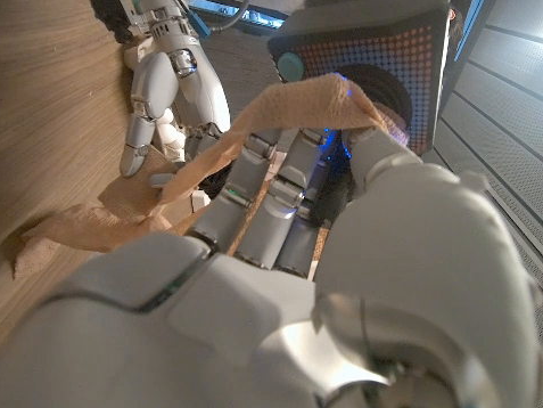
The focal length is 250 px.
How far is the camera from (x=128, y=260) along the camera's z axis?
7.1cm

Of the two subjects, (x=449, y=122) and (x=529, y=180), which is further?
(x=449, y=122)

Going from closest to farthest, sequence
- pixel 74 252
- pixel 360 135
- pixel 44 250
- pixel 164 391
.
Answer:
pixel 164 391, pixel 360 135, pixel 44 250, pixel 74 252

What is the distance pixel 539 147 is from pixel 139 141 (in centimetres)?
190.9

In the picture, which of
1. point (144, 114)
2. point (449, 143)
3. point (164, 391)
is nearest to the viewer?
point (164, 391)

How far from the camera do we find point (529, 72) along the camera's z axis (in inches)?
55.33

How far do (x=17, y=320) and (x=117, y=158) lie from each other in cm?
28.4

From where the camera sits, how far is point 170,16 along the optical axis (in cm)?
30.7

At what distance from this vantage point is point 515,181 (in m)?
1.31

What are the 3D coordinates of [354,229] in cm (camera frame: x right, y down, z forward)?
(2.2, 0.6, 6.5)

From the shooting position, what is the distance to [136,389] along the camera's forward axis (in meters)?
0.05

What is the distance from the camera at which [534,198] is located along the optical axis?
1183 mm

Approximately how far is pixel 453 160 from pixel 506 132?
0.40 m

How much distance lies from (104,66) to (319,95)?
1.745 feet

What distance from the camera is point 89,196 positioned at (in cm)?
49.1

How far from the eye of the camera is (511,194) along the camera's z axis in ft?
4.25

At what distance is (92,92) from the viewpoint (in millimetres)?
479

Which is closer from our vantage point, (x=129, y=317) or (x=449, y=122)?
(x=129, y=317)

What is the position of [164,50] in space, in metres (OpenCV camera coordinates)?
(-0.116, -0.158, 0.312)

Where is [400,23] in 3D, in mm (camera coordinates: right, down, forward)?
(56, -72, 105)

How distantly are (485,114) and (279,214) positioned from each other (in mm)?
2273

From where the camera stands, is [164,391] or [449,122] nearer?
[164,391]
